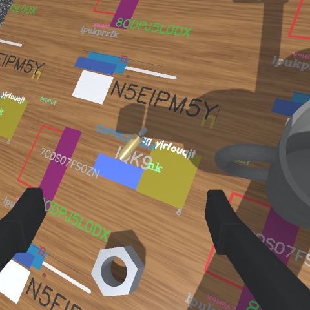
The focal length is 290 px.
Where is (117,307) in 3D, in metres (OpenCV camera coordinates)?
(-0.034, 0.138, 0.258)

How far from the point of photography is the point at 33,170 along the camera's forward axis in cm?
32.2

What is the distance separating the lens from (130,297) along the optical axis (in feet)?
0.843

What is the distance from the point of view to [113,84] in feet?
1.046

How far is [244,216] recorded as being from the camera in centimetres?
24.7

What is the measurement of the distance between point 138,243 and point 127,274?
32 millimetres

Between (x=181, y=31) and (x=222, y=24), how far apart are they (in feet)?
0.140

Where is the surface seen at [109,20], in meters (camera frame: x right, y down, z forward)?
(-0.054, -0.162, 0.343)

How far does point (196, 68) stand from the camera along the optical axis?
294 mm

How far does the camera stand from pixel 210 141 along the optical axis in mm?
272

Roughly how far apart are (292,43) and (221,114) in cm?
9.2

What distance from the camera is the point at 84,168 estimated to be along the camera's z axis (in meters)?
0.303

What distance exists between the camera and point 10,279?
0.971 ft

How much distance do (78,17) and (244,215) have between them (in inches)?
12.04

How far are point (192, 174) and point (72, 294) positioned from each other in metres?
0.163

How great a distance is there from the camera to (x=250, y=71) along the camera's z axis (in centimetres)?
27.7

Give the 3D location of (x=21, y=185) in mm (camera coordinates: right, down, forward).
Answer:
(-154, 35, 322)
